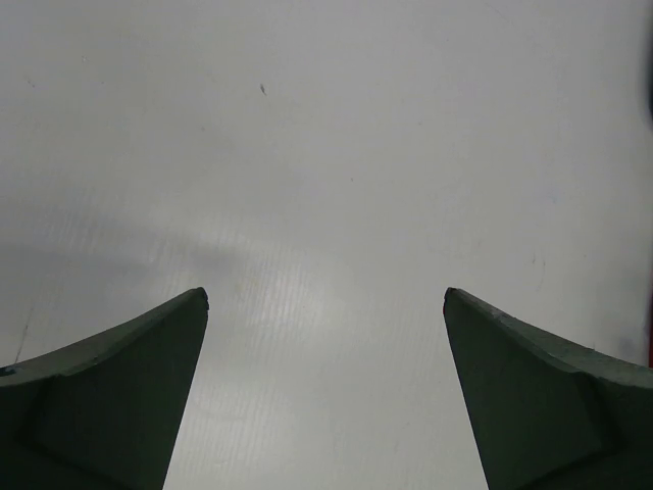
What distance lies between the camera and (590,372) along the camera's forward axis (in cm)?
7.3

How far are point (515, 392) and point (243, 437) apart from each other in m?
0.21

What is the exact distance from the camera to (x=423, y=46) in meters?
0.32

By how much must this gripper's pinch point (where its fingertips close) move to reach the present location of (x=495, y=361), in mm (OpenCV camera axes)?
(47, 11, -44)

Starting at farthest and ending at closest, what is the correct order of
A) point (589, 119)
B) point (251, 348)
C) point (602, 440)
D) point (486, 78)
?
point (589, 119) → point (486, 78) → point (251, 348) → point (602, 440)

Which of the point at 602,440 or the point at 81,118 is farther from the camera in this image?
the point at 81,118

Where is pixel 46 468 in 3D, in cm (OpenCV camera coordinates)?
(-4.7, 3.7, 7.0)

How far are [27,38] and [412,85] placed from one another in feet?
0.83

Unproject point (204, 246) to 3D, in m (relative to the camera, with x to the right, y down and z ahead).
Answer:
(-0.073, -0.005, 0.251)

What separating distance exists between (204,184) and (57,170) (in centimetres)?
7.7

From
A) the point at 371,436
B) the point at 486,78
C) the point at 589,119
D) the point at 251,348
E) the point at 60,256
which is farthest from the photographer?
the point at 589,119

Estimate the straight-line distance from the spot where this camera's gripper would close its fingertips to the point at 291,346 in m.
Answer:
0.14

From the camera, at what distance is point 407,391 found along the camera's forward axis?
0.32 m

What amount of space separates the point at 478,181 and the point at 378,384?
194 millimetres

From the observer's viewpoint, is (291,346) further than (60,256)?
Yes

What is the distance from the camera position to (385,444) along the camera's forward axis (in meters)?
0.31

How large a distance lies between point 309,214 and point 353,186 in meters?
0.04

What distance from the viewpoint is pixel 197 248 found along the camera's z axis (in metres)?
0.25

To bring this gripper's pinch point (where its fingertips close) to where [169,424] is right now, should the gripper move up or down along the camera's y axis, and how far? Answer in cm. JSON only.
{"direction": "down", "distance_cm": 3.2}

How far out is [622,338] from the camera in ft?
1.44

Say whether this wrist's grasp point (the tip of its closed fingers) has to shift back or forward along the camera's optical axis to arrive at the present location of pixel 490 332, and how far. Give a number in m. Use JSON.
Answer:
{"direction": "back", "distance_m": 0.041}

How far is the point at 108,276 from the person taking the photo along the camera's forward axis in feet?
0.75

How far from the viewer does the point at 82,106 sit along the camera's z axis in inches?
8.69

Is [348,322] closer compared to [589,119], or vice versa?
[348,322]

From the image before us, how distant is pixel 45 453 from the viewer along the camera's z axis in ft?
0.22

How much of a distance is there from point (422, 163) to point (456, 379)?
0.600 ft

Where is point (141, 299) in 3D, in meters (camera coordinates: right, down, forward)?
(-0.105, 0.026, 0.235)
